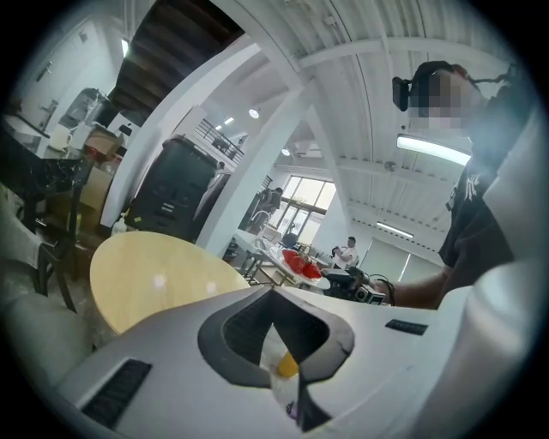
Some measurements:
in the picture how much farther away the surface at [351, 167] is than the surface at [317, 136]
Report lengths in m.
0.31
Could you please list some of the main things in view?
Tables, people, boxes, windows, ceiling lights
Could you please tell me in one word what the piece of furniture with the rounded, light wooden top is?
Table
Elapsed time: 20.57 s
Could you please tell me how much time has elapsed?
20.57 s
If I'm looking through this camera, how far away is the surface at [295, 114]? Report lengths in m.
1.10
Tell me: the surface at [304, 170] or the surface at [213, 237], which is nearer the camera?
surface at [213, 237]
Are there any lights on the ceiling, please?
Yes, there are
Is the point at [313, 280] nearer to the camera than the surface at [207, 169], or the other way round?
point at [313, 280]
